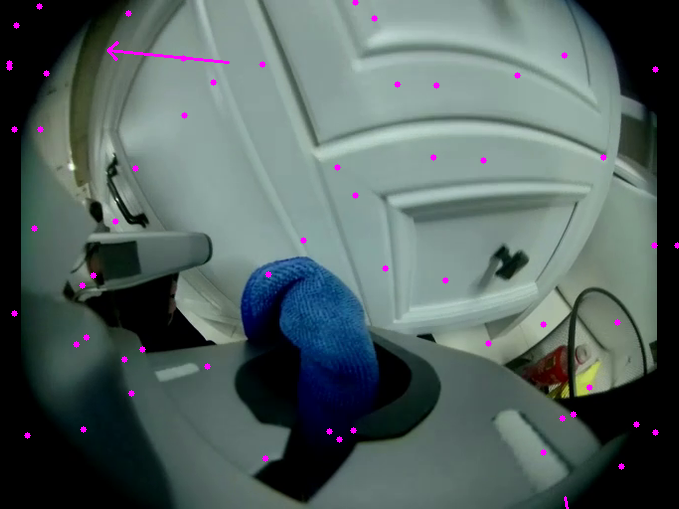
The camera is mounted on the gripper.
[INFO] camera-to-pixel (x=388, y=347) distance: 0.068 m
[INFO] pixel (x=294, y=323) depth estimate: 0.072 m
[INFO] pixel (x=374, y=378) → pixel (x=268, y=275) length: 0.077 m
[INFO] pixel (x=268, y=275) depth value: 0.077 m
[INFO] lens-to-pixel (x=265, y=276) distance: 0.077 m
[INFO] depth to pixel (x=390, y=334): 0.083 m
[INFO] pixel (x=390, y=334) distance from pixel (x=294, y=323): 0.057 m
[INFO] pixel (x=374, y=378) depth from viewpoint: 0.062 m
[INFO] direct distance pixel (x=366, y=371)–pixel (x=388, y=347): 0.017 m
